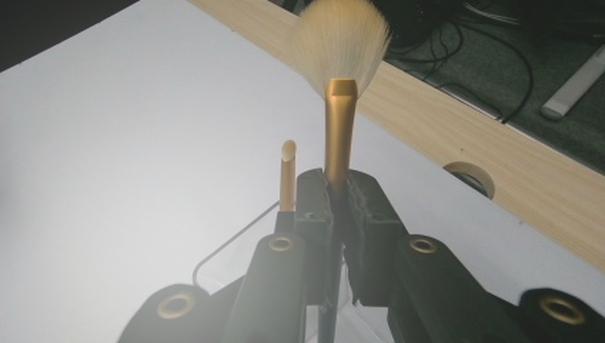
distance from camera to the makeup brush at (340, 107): 8.7 centimeters
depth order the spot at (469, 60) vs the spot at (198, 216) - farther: the spot at (469, 60)
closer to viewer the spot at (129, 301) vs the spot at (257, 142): the spot at (129, 301)
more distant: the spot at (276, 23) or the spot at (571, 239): the spot at (276, 23)
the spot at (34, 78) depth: 43.2 centimeters
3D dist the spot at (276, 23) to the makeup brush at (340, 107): 43.0 centimeters
